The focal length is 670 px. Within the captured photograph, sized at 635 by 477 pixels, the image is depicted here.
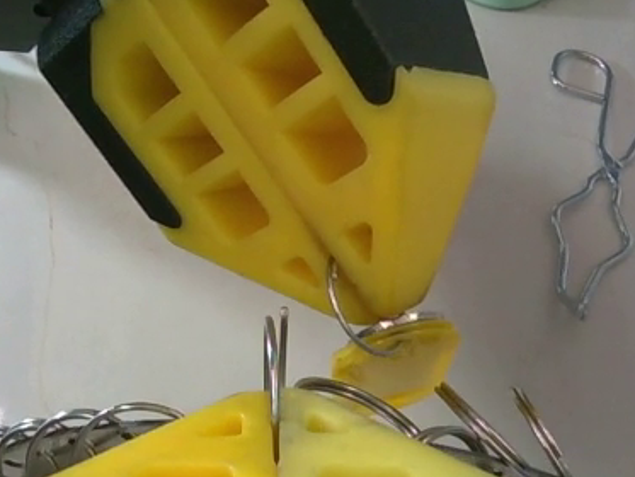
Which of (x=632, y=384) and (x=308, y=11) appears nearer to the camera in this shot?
(x=308, y=11)

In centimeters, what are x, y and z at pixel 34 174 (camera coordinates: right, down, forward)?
(-16.2, -3.6, 37.1)

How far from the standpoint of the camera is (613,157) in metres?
0.406

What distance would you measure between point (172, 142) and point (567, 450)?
25.7 centimetres

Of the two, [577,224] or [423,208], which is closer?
[423,208]

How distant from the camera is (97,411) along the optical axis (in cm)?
29.3

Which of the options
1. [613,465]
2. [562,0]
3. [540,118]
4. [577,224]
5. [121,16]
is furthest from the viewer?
[562,0]

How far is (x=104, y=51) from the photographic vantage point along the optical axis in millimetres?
99

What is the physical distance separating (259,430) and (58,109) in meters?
0.374

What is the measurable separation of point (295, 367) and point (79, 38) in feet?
0.764

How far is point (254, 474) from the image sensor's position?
7.0 cm

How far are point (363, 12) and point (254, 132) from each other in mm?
24

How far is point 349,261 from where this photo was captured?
0.100 meters

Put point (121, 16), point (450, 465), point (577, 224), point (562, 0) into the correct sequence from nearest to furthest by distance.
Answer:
point (450, 465), point (121, 16), point (577, 224), point (562, 0)

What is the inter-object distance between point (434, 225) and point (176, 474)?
53 mm

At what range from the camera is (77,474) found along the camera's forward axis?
0.226 ft

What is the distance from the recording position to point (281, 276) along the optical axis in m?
0.107

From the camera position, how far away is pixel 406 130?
0.088m

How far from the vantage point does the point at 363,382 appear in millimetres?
114

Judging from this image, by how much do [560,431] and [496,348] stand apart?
0.146 ft

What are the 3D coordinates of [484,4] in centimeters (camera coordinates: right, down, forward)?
(12.2, -17.2, 48.7)

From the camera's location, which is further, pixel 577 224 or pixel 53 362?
pixel 577 224

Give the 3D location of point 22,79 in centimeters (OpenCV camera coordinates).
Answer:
(-19.3, -10.4, 41.7)
